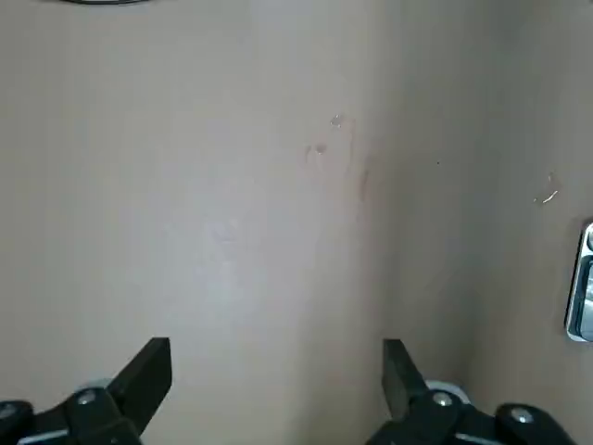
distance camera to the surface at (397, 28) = 22 inches
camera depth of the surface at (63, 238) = 24 inches
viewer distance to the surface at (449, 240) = 24 inches
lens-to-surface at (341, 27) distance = 22 inches
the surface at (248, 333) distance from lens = 25 inches
